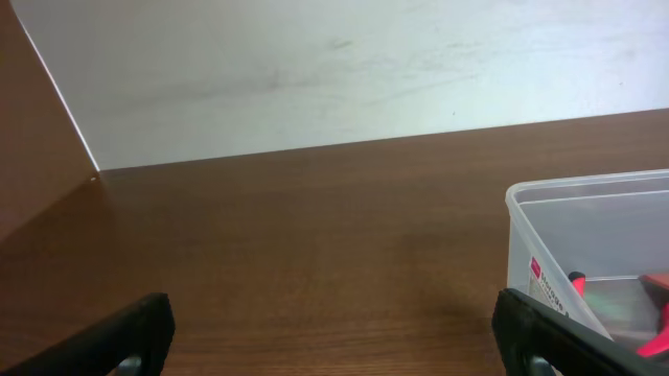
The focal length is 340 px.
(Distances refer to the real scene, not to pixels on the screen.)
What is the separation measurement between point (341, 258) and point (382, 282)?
5.6 centimetres

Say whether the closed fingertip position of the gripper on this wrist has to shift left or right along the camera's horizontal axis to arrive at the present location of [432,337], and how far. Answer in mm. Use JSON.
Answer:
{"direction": "right", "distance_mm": 78}

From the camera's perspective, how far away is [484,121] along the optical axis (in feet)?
1.962

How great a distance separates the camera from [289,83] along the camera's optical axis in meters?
0.583

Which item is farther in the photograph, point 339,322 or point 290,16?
point 290,16

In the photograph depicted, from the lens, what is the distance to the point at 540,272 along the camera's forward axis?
0.680 ft

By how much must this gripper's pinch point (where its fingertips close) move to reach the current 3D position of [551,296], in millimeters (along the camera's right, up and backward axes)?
(128, -29, -102)

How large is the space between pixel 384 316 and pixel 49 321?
0.338m

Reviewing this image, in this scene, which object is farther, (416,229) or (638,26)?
(638,26)

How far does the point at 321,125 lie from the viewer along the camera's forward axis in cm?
61.8

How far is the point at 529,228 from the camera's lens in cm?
22.0

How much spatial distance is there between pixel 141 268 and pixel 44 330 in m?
0.099

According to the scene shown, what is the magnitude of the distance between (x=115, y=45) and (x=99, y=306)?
0.442 m

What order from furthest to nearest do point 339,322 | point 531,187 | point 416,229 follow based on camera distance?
point 416,229
point 339,322
point 531,187

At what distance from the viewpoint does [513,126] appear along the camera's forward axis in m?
0.592

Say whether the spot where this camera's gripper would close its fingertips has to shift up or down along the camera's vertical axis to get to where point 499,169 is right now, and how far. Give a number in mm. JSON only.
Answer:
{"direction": "up", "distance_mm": 61}

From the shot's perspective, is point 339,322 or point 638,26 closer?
point 339,322

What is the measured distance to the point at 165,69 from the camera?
58.2 cm

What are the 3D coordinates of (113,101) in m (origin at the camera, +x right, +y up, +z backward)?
(-0.407, 0.160, -0.616)

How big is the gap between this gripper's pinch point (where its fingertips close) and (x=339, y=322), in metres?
0.215

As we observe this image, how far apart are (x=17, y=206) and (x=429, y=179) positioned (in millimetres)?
636

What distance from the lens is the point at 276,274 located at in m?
0.356

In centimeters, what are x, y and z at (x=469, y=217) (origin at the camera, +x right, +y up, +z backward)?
(15.6, -3.3, -39.3)

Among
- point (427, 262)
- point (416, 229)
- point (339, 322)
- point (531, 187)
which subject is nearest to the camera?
point (531, 187)

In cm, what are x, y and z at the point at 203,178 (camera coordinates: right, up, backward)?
(-23.1, 1.9, -59.2)

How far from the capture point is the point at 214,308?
326mm

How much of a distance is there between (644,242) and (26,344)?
1.822 feet
